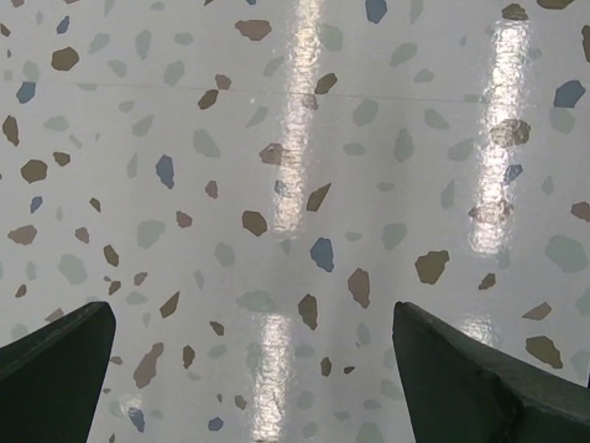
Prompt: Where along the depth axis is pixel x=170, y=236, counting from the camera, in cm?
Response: 27.7

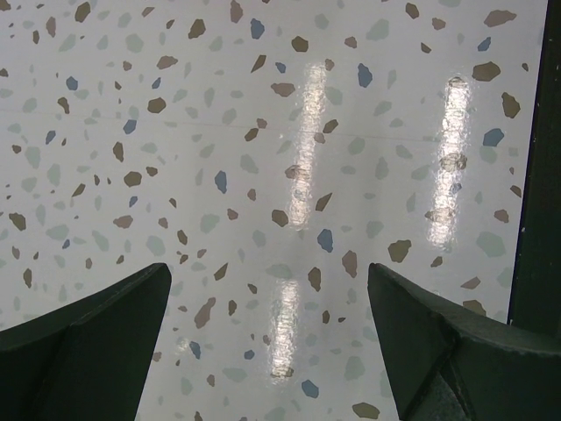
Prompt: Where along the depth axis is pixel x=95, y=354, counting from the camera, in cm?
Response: 8.9

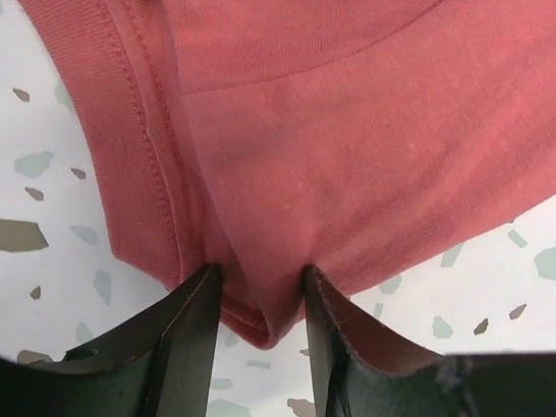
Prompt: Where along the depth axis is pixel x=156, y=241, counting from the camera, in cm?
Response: 14.1

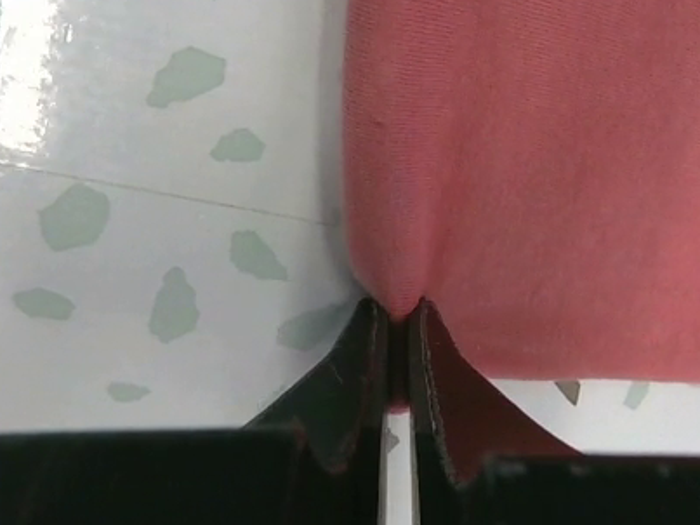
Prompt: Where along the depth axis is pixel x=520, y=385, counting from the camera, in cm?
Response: 16.6

